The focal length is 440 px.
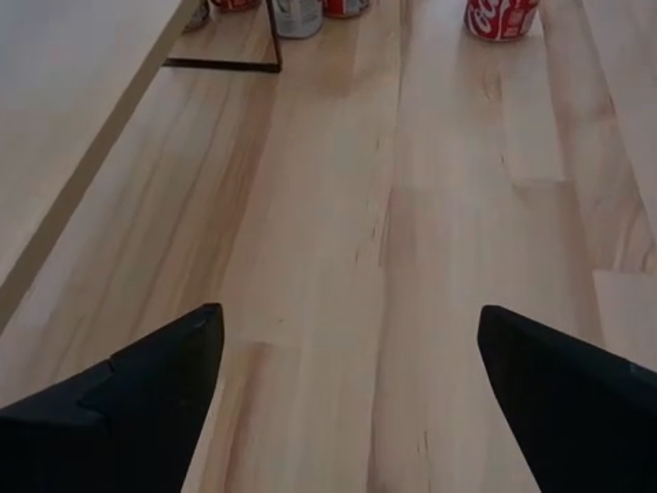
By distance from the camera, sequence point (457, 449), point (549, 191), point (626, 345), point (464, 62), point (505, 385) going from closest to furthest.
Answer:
point (505, 385) → point (457, 449) → point (626, 345) → point (549, 191) → point (464, 62)

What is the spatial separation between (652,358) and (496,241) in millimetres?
115

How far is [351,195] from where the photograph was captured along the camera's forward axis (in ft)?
1.14

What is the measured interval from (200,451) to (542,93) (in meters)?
0.40

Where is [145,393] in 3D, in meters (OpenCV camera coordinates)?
(-0.028, 0.023, 0.067)

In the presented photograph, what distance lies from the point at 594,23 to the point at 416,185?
0.28 meters

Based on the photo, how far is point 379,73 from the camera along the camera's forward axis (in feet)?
1.40

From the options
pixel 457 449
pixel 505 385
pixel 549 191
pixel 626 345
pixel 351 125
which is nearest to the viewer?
pixel 505 385

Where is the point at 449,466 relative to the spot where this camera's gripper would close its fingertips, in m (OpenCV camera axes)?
(0.060, 0.101, 0.133)

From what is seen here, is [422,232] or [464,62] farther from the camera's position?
[464,62]

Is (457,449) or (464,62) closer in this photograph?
(457,449)

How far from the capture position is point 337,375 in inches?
10.74

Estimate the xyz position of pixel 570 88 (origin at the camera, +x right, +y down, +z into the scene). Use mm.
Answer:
(215, -141, 401)

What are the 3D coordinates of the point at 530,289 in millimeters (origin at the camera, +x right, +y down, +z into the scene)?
(134, 29, 298)

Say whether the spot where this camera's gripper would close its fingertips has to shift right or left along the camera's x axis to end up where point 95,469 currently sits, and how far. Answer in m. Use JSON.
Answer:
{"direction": "left", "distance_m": 0.036}

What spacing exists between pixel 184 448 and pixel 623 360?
80 mm

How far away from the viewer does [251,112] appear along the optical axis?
0.41m

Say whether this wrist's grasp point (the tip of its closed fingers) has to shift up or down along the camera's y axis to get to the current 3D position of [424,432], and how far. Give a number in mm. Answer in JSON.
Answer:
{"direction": "down", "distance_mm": 86}

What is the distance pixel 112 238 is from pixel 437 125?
282 mm

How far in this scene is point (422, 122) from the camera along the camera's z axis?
0.39 m

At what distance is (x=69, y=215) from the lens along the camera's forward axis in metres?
0.18

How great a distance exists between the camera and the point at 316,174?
1.185 ft

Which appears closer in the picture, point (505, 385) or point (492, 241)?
point (505, 385)

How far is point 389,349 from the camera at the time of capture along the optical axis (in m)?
0.28

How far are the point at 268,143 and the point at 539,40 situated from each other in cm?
28.9

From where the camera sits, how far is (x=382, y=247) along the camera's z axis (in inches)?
12.65

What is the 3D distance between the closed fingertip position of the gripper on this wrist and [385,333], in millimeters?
182
